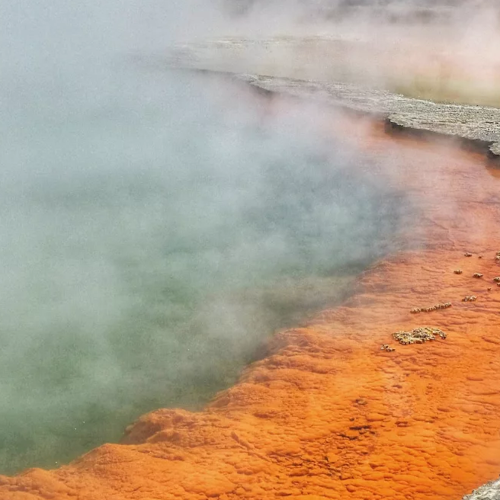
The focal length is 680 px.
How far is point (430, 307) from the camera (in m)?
3.69
